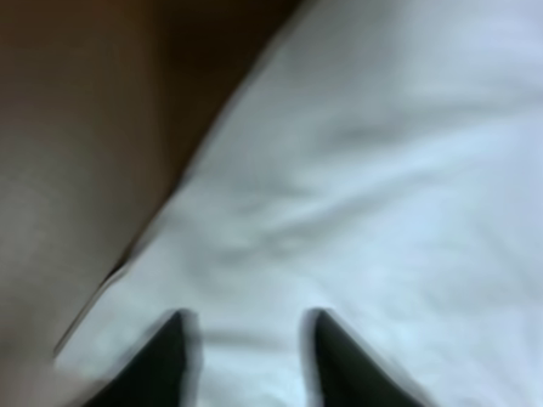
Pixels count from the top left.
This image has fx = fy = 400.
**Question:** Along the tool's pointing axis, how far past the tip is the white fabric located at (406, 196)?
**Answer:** 11.6 cm forward.

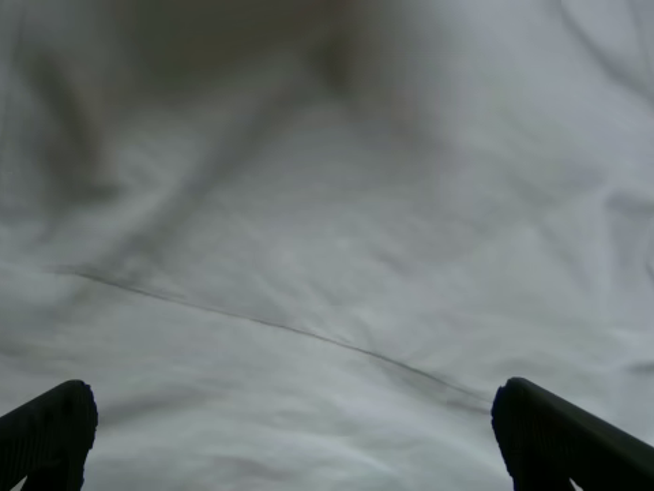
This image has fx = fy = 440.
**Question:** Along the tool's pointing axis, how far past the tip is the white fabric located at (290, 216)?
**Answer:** 8.8 cm forward.

